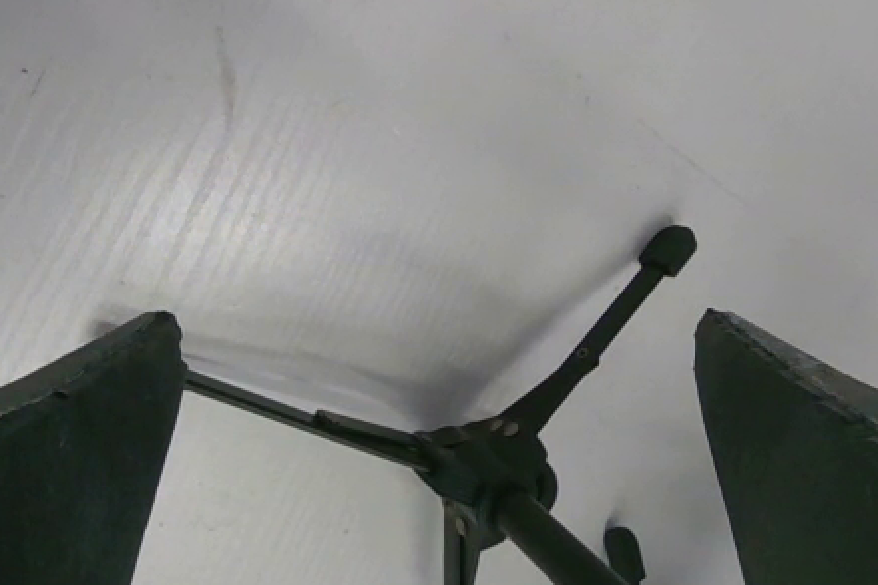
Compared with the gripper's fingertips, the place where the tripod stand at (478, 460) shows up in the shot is lower.
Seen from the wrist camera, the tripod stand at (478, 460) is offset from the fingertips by 1.0 cm to the right.
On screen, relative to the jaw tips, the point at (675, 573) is lower.
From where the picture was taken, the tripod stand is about 27.8 cm away.
